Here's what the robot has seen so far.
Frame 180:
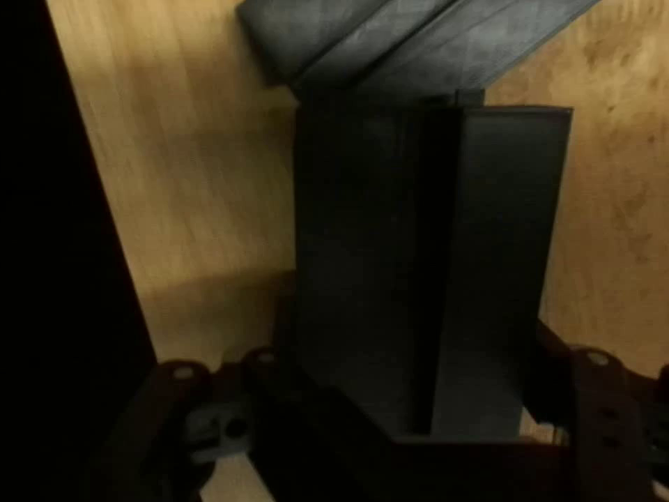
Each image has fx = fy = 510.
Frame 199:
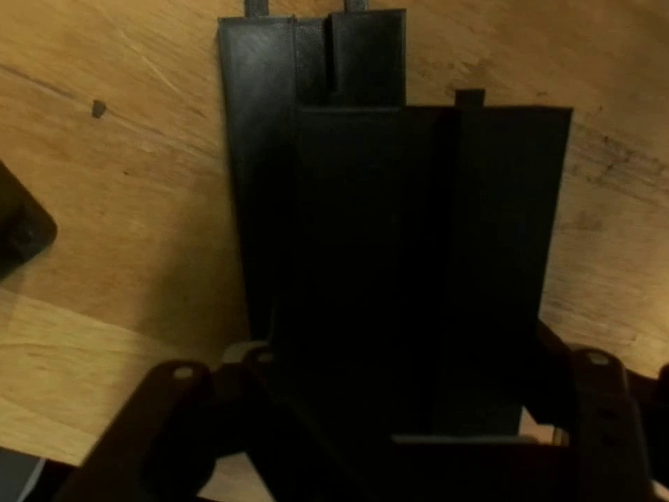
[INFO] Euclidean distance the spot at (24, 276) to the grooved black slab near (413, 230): 151 millimeters.
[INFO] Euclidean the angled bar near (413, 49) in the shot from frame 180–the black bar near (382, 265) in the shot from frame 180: 62 millimeters.
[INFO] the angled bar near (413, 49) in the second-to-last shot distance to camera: 147 millimeters.
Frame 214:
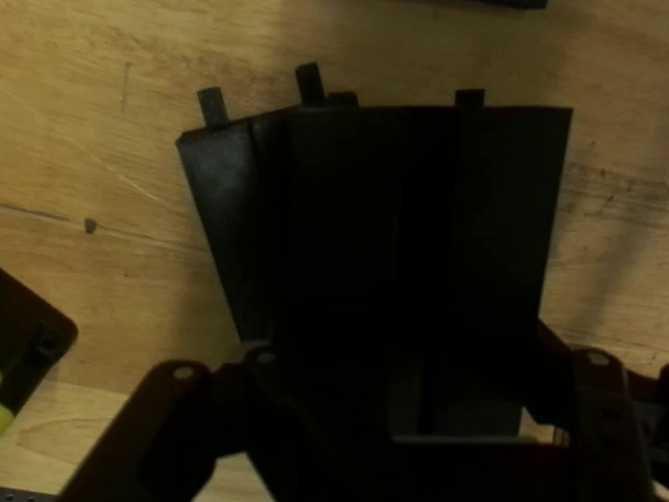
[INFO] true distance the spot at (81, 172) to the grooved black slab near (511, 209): 149 millimeters.
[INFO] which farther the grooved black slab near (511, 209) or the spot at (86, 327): The spot at (86, 327).
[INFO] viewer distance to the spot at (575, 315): 229 millimeters.
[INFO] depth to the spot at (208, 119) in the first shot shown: 170 millimeters.
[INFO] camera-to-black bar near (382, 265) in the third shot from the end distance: 140 millimeters.
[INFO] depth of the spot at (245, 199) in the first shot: 179 millimeters.
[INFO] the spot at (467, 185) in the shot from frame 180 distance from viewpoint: 128 millimeters.
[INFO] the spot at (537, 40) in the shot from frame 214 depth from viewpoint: 181 millimeters.
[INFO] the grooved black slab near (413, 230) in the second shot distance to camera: 140 millimeters.
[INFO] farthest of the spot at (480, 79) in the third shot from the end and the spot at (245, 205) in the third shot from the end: The spot at (245, 205) in the third shot from the end.
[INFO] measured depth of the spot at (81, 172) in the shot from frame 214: 185 millimeters.
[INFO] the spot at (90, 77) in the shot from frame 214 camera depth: 172 millimeters.
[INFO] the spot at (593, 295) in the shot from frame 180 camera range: 198 millimeters.
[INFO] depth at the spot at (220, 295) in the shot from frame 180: 190 millimeters.
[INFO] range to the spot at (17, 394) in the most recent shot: 179 millimeters.
